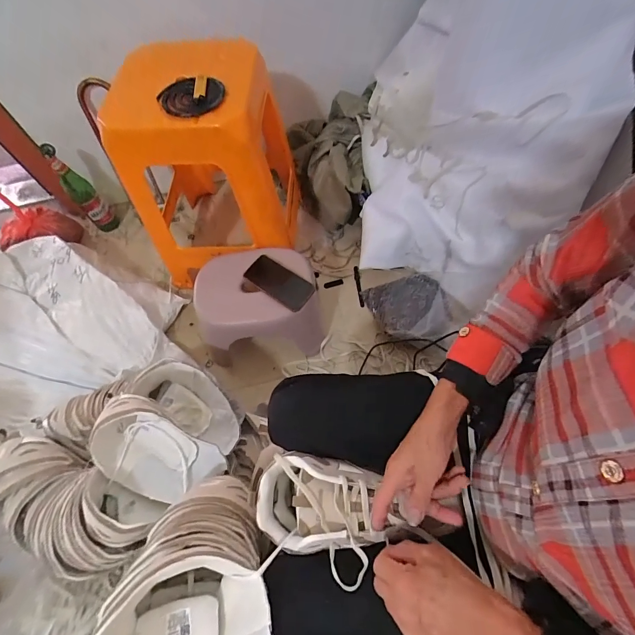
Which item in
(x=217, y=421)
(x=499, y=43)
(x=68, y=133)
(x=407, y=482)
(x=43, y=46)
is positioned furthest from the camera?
(x=68, y=133)

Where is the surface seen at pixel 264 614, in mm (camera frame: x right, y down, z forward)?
(-56, 314, 370)

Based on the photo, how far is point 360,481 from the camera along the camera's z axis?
1.405 ft

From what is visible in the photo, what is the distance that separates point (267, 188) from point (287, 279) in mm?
208

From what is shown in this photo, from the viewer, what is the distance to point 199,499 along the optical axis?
0.50m

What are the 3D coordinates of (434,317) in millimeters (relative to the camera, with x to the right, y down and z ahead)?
(301, -1, 904)

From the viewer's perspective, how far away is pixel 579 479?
238 millimetres

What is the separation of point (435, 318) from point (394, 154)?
52.4cm

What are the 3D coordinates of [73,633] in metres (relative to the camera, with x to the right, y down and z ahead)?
(-0.447, 0.580, 0.642)

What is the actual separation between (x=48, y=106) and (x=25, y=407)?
77.3 centimetres

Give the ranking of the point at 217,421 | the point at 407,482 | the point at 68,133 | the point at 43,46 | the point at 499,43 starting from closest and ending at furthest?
the point at 407,482
the point at 217,421
the point at 43,46
the point at 499,43
the point at 68,133

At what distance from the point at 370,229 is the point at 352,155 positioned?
0.33m

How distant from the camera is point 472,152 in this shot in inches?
34.18

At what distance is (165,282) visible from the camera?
105.8cm

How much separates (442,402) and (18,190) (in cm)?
161.5

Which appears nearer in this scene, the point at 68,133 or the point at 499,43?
the point at 499,43

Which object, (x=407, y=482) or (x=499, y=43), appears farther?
(x=499, y=43)

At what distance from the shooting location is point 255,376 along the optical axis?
890 millimetres

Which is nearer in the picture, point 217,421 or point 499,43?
point 217,421

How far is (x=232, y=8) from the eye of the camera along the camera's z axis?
73.2cm

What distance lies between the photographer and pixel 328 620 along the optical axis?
383mm

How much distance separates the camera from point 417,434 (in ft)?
1.29

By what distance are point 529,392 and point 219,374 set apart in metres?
0.71
